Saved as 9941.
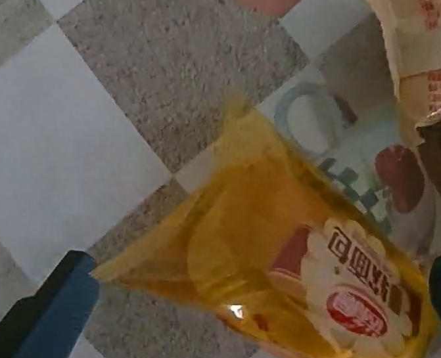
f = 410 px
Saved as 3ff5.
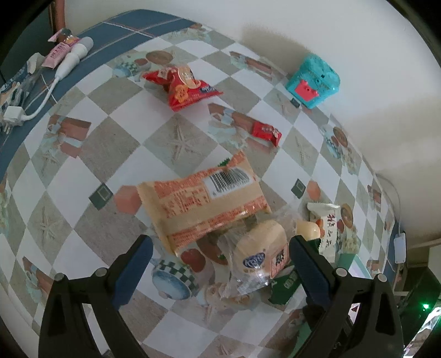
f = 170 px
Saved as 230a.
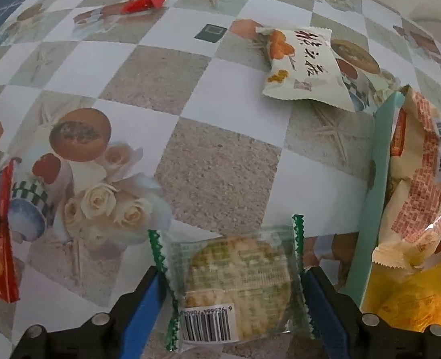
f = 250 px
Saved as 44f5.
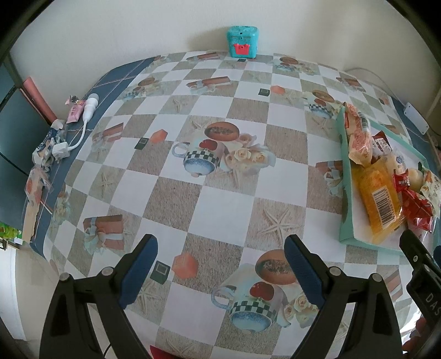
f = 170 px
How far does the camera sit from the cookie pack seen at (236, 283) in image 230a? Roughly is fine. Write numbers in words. Eleven centimetres
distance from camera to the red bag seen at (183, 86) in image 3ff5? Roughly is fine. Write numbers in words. Sixteen centimetres
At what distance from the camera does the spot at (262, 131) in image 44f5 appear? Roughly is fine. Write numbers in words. Twenty-four centimetres
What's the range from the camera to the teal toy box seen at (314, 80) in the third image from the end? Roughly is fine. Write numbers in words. Twenty-two centimetres
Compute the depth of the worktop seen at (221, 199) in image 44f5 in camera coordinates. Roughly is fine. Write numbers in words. Twenty-one centimetres
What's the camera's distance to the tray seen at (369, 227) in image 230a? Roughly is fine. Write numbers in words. Twelve centimetres
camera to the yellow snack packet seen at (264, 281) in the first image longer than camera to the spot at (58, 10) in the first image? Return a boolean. False
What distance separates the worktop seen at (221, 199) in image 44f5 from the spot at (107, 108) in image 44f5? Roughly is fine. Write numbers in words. Thirty-nine centimetres
